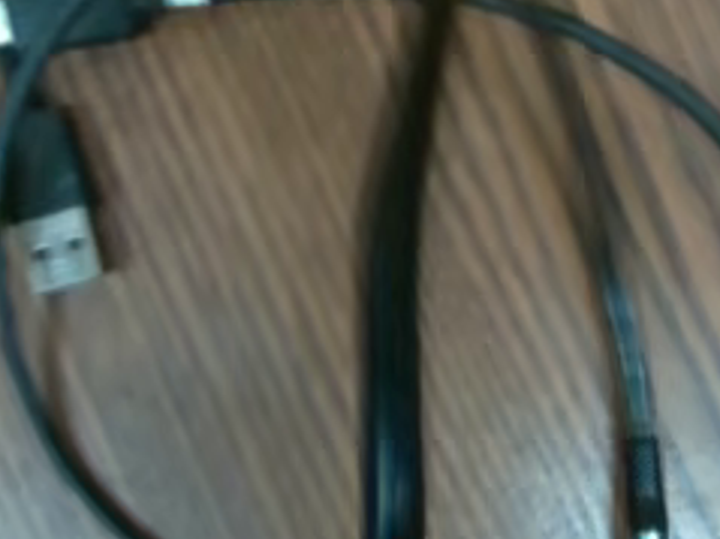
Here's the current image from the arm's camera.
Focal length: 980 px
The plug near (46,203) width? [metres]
0.014m.

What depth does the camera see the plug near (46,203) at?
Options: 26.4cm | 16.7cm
16.7cm

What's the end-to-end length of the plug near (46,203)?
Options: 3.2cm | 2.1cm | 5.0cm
3.2cm

